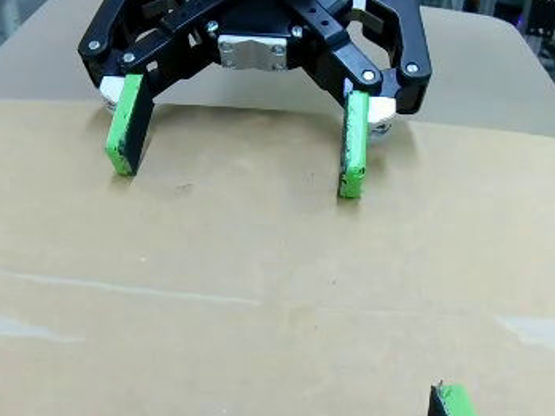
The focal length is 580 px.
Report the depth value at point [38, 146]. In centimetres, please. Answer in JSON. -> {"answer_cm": 25.0}
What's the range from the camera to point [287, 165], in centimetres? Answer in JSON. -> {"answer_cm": 24.6}
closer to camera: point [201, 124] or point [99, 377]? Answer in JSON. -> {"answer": "point [99, 377]"}
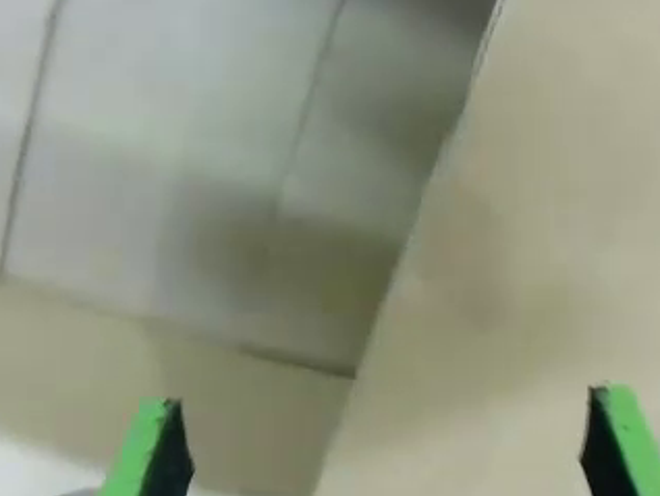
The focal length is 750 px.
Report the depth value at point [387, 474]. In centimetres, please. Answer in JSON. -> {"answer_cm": 17.1}
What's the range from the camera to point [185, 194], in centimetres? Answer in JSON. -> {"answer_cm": 28.9}
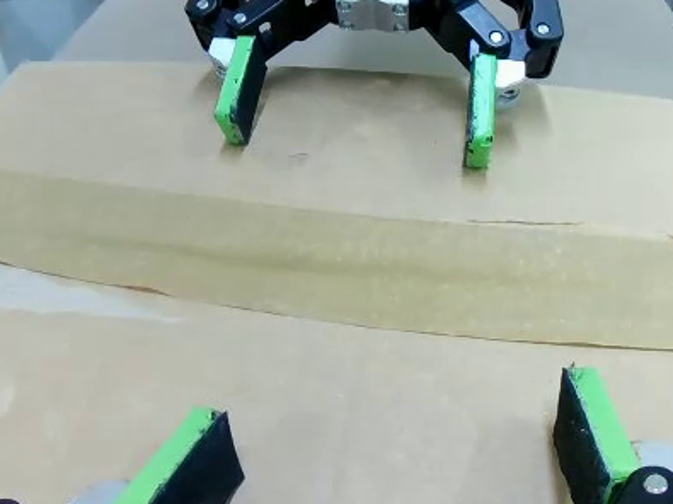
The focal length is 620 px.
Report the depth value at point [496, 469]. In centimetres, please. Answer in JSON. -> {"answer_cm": 14.7}
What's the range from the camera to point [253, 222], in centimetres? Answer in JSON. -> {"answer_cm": 20.7}
